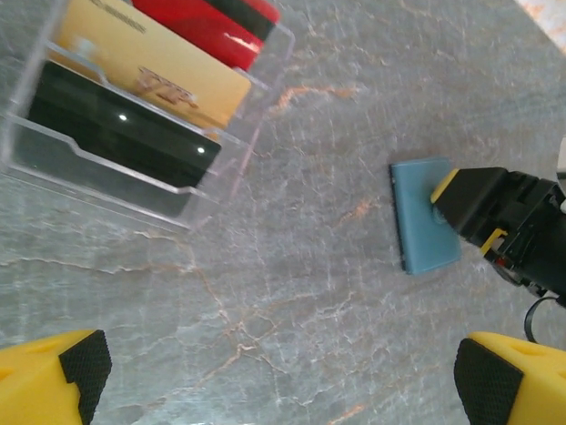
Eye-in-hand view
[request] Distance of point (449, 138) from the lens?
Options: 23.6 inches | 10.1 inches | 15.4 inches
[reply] 15.4 inches
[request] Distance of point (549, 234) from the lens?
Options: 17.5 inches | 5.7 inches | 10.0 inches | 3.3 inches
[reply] 10.0 inches
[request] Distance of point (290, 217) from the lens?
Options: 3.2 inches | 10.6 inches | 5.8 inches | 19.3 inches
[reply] 10.6 inches
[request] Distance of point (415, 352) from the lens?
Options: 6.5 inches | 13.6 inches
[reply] 13.6 inches
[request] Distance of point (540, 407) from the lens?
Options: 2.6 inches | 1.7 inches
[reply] 2.6 inches
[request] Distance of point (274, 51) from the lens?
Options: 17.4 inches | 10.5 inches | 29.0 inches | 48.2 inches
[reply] 10.5 inches
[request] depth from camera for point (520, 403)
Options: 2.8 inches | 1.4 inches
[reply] 2.8 inches
